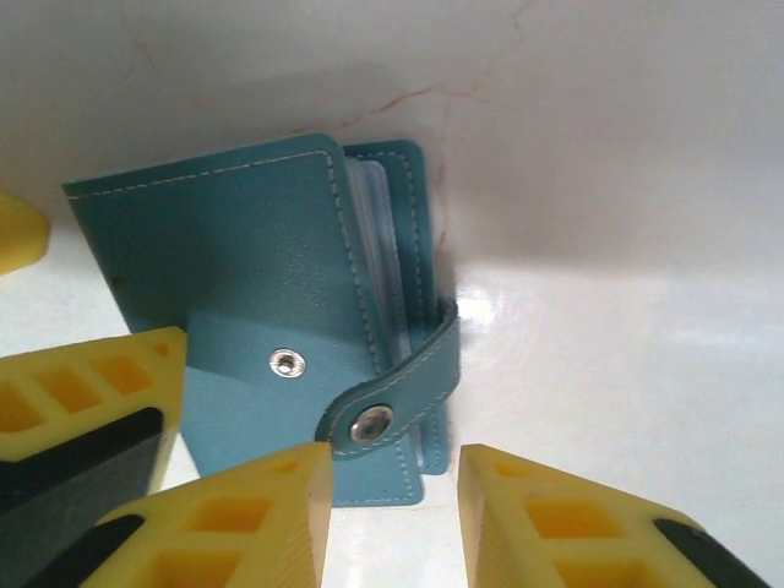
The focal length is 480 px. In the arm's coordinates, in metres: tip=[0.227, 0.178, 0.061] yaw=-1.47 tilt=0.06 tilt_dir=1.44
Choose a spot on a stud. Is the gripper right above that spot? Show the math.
Stud: at (286, 361)
Where the gripper would land: (399, 429)
Error right in the picture ≈ -0.029 m
Error up in the picture ≈ 0.004 m
Picture right, in the arm's axes = (cos(yaw), sin(yaw)) = (cos(-1.47), sin(-1.47)) = (0.101, -0.995)
Picture up, in the arm's axes = (-sin(yaw), cos(yaw)) = (0.995, 0.101)
Move = error right · picture right + error up · picture up = -0.029 · (0.101, -0.995) + 0.004 · (0.995, 0.101) = (0.001, 0.029) m
Goal = tip + move = (0.227, 0.178) + (0.001, 0.029) = (0.228, 0.207) m
Distance to move = √(0.001² + 0.029²) = 0.029 m
Lined up (within 0.02 m)? 0.029 ≥ 0.02, so no
